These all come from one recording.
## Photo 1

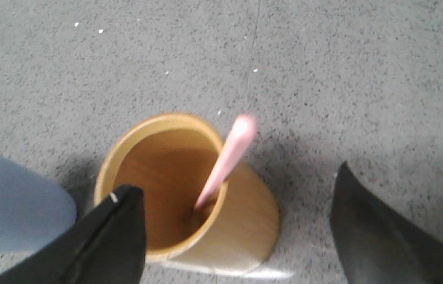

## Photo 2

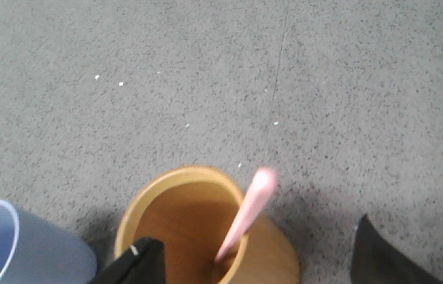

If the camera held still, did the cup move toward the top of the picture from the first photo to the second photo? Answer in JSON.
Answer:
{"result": "no"}
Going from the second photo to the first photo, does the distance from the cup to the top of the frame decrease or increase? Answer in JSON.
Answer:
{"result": "decrease"}
